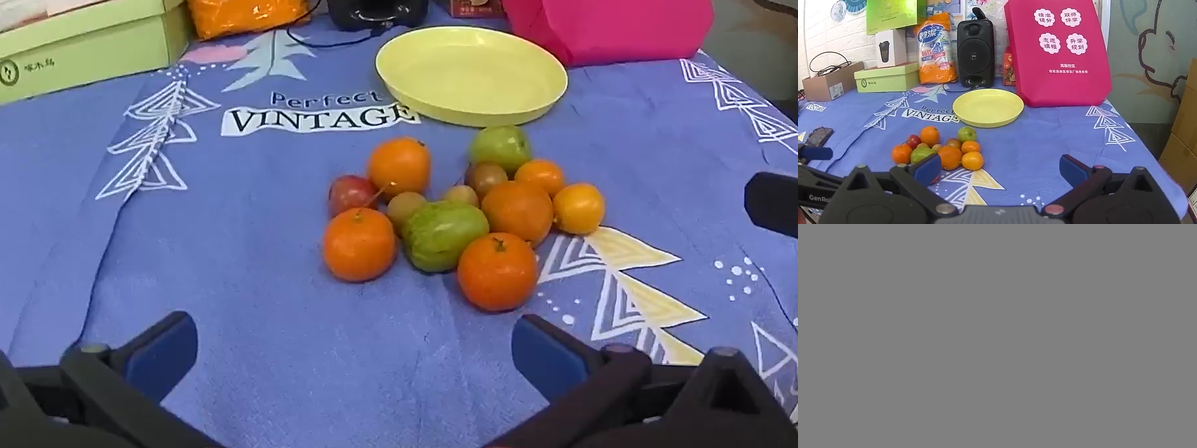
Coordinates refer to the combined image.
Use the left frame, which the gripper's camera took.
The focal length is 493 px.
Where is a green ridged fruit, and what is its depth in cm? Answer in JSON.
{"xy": [443, 235], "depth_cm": 25.6}
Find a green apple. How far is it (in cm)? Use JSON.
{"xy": [499, 147], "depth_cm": 31.9}
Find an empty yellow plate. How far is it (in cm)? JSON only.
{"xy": [471, 73], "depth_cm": 46.6}
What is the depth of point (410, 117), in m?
0.413
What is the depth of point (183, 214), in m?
0.322
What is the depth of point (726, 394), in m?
0.068
